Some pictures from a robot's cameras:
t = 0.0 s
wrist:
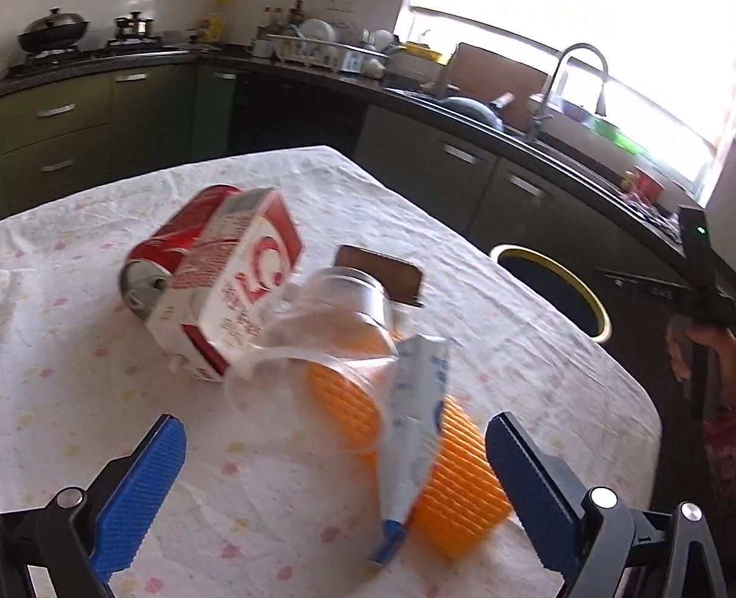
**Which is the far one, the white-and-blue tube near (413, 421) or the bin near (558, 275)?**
The bin is further away.

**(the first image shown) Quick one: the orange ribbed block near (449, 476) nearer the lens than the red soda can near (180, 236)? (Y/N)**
Y

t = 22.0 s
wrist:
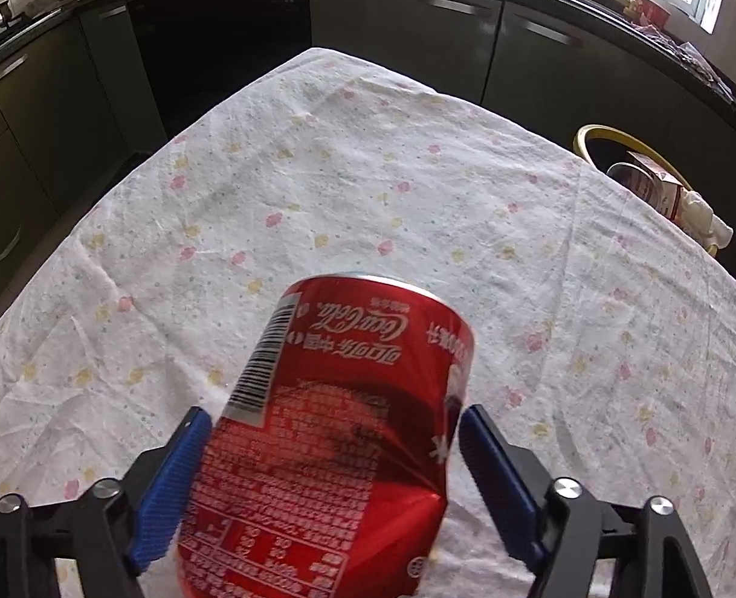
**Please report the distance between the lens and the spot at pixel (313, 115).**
Roughly 23.0 cm from the viewpoint.

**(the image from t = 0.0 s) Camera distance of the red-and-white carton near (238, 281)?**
About 18.0 cm from the camera.

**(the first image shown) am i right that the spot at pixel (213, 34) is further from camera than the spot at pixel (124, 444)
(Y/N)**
Y

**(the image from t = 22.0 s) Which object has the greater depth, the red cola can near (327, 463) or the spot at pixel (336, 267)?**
The spot at pixel (336, 267), it's more distant.

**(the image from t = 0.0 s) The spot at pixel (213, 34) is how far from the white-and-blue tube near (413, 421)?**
Around 219.9 cm, point to point.

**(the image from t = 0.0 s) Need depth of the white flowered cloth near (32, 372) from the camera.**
It's roughly 15.4 cm from the lens.

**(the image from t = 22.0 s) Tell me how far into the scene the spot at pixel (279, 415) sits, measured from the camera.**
Roughly 8.6 cm.

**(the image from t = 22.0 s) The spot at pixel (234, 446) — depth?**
8.4 cm from the camera.

